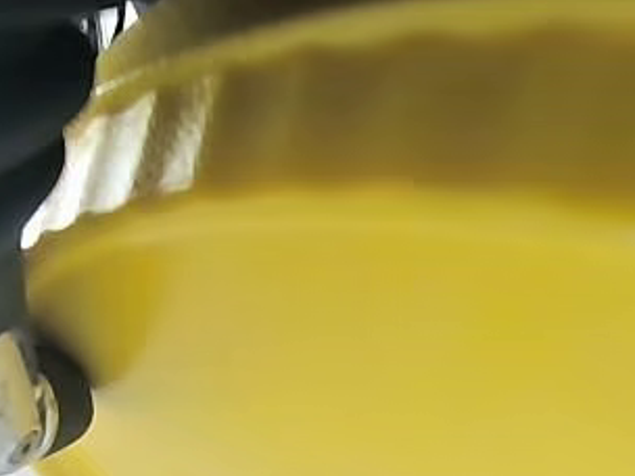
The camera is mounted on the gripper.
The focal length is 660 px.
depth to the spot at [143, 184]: 0.073 metres
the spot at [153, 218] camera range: 0.072 metres
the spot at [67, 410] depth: 0.107 metres
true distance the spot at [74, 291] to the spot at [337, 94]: 0.052 metres
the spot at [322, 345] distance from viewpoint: 0.087 metres
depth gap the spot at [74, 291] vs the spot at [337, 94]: 0.029 metres
